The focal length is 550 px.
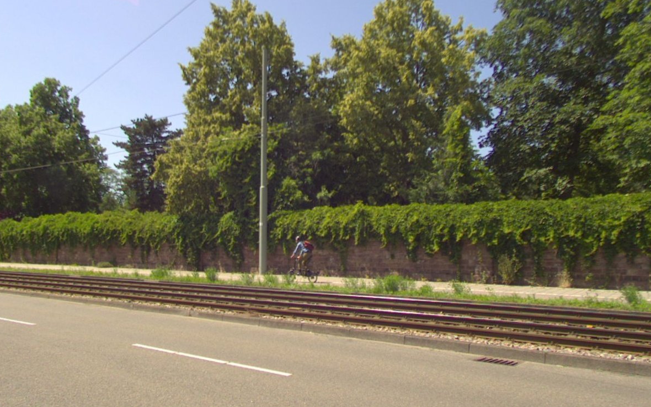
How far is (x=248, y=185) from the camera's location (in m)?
26.9

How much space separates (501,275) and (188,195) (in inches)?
636

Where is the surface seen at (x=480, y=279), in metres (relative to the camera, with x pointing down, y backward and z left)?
(2.70, -20.66, -5.52)

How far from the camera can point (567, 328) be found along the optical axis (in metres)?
10.4

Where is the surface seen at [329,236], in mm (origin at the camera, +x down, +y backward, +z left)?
(1399, -24224, -114)

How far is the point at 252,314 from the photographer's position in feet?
34.9

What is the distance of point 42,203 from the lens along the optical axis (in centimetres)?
4700

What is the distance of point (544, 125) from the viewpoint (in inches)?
1059

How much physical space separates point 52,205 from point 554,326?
46442 millimetres

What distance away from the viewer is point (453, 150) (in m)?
23.5

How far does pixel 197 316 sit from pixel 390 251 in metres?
12.9

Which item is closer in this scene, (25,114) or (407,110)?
(407,110)

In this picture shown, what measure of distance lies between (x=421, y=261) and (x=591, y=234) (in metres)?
5.83

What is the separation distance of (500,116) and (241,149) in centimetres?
1327

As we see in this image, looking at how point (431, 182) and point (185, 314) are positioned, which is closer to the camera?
point (185, 314)

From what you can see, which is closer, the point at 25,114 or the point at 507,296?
the point at 507,296

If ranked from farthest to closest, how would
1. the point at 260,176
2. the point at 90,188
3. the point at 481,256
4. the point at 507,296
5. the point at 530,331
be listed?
the point at 90,188
the point at 260,176
the point at 481,256
the point at 507,296
the point at 530,331

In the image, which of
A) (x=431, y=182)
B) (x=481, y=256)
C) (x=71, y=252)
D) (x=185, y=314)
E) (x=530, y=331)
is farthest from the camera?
(x=71, y=252)

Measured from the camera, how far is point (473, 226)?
67.7 feet

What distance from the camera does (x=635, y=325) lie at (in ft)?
37.1

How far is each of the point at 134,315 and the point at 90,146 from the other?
4925 cm

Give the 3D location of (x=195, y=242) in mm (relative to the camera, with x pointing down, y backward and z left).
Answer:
(2034, -28634, 6955)

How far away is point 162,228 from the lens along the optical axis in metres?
30.2
